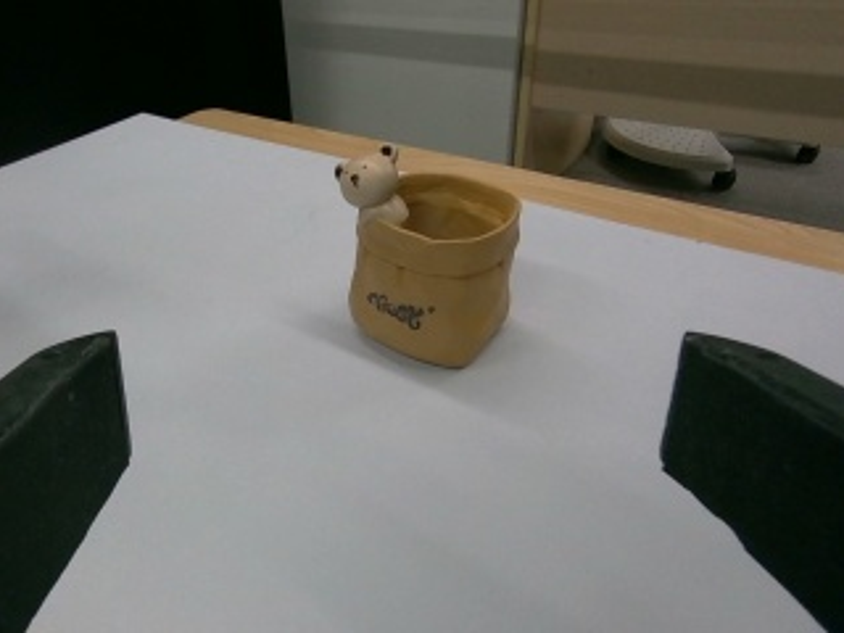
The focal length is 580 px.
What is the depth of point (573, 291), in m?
0.336
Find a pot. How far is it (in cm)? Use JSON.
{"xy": [433, 270], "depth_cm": 25.7}
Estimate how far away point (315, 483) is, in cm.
24.3
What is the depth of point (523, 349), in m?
0.300
